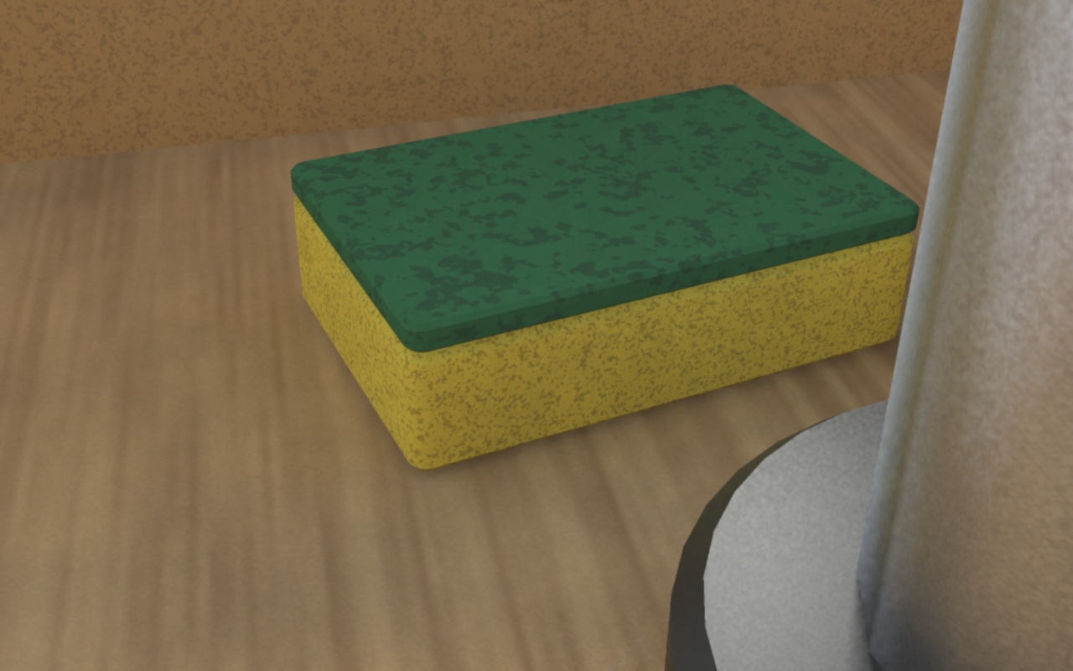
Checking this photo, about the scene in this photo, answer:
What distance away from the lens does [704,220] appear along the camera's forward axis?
26.4 cm

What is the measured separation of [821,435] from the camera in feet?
0.66

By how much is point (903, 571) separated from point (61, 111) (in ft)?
0.90

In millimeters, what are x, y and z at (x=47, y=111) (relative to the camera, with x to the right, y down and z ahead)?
(-128, -59, 352)

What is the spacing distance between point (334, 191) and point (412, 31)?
0.360 ft

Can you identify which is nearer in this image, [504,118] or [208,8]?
[208,8]

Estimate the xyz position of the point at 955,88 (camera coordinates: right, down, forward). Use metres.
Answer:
(0.043, -0.025, 0.137)

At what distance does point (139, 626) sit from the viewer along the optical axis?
215 mm

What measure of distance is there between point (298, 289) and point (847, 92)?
0.19m

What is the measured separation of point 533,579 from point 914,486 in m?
0.09

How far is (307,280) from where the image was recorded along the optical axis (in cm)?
29.0

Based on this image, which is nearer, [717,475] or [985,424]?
[985,424]

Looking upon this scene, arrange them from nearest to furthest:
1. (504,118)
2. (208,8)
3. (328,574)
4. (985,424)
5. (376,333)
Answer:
(985,424)
(328,574)
(376,333)
(208,8)
(504,118)

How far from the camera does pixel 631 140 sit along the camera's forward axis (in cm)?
29.5

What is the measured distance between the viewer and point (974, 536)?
0.14m

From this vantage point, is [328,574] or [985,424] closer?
[985,424]

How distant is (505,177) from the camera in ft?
0.91

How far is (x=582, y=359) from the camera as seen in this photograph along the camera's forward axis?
0.25 m

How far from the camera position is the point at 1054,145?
117 millimetres

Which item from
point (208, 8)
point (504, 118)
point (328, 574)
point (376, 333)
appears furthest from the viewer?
point (504, 118)

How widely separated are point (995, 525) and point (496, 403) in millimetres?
123

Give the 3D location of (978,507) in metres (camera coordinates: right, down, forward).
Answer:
(0.045, 0.018, 0.137)

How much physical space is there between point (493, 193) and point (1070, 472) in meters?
0.16
